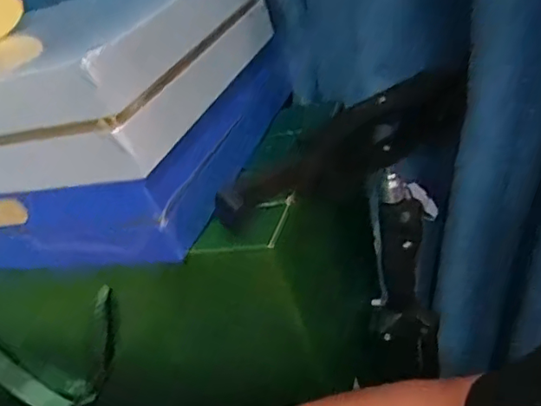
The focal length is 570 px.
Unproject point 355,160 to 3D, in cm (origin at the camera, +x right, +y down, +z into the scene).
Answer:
(7.2, -3.6, 47.9)

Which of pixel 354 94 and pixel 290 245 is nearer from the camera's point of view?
pixel 290 245

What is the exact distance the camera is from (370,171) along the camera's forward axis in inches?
19.12

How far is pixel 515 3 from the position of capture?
0.38 meters

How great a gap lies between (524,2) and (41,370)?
20.64 inches

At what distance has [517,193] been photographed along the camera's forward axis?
52.1cm

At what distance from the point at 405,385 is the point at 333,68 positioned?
12.22 inches

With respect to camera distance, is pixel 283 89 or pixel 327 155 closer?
pixel 327 155

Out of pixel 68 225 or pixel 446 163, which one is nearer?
pixel 68 225

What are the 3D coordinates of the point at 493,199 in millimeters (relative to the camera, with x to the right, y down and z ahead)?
(205, -4, 523)

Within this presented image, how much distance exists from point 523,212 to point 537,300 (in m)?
0.10

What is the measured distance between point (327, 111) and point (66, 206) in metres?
0.27

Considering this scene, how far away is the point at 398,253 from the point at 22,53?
1.227 ft

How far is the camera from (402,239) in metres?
0.49

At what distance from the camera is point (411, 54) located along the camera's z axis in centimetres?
50.0

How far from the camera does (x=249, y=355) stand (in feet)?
1.85

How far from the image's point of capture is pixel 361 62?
1.776ft

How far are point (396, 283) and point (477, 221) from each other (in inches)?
3.99

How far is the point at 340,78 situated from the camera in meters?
0.58

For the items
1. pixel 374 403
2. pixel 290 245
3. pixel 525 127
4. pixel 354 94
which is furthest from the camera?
pixel 354 94

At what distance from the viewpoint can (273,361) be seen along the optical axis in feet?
1.84

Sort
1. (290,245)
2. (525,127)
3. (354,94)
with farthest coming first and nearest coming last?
(354,94)
(290,245)
(525,127)

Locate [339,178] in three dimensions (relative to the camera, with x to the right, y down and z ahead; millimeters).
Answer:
(60, -21, 493)
